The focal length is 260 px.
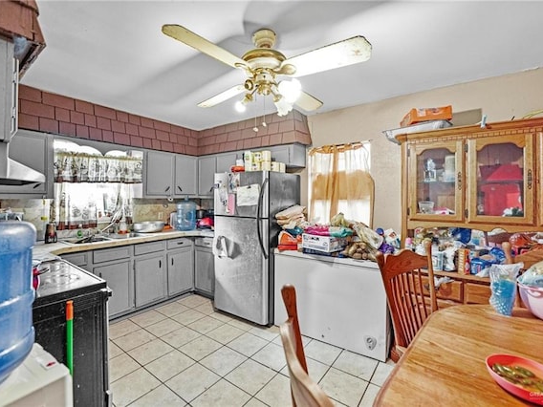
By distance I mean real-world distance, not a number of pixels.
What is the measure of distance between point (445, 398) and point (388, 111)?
2.79 meters

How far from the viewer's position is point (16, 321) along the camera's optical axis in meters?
0.82

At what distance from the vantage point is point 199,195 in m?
4.43

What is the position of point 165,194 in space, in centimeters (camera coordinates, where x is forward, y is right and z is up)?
(406, -160, 14)

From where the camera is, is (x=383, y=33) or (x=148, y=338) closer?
(x=383, y=33)

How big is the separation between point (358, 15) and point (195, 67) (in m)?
1.35

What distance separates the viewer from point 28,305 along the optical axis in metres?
0.90

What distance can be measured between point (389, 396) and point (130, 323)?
318cm

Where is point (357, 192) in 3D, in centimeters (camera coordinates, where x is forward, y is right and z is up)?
(312, 102, 13)

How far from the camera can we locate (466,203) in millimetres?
2192

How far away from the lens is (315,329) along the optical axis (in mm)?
2701

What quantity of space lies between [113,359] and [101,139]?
99.7 inches

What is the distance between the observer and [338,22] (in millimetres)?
1658

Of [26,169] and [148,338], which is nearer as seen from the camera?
[26,169]

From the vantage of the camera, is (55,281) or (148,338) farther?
(148,338)

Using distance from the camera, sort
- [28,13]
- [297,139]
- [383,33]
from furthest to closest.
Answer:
1. [297,139]
2. [383,33]
3. [28,13]

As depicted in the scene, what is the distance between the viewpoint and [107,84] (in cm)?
269

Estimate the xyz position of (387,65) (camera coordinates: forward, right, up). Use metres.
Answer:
(2.19, 0.97, 1.15)

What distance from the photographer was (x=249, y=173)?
305cm

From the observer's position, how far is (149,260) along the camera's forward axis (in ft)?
11.3

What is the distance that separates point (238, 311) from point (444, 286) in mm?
2146

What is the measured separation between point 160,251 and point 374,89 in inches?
128

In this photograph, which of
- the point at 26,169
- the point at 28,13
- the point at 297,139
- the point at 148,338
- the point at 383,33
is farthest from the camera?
the point at 297,139
